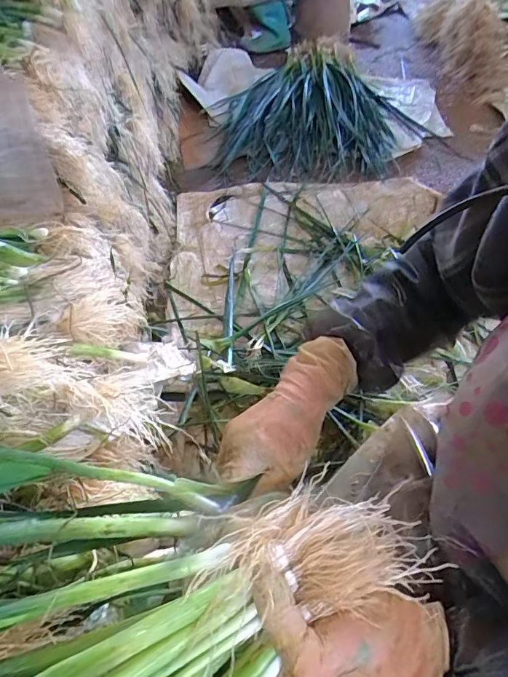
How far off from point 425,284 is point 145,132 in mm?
908

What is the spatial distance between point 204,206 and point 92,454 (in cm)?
91.6

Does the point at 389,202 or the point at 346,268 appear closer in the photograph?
the point at 346,268

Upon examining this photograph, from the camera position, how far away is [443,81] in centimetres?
173.4

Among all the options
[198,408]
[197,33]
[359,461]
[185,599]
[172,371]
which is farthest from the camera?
[197,33]

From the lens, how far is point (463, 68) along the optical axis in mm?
1736

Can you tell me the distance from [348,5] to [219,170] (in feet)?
3.755

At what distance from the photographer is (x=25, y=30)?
0.711 meters

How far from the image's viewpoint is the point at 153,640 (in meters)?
0.249

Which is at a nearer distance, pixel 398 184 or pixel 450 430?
pixel 450 430

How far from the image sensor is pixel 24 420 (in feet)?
1.373

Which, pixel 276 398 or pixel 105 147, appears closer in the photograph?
pixel 276 398

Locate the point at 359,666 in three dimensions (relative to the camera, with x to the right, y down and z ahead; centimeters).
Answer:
(6.1, 19.0, 25.5)

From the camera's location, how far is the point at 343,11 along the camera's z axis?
186.1 centimetres

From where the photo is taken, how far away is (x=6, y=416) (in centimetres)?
40.8

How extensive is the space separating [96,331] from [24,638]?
0.997 feet

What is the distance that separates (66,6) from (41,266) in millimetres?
515

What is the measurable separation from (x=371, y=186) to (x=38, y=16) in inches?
34.67

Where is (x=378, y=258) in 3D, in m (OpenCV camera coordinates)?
(0.303, -0.193, 1.067)

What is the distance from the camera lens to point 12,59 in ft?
2.051

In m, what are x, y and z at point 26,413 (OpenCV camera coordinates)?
(-0.216, 0.071, 0.417)

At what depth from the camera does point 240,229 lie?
118.3 centimetres

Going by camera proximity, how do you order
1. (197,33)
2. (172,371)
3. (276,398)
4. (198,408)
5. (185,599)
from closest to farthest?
(185,599) → (276,398) → (172,371) → (198,408) → (197,33)
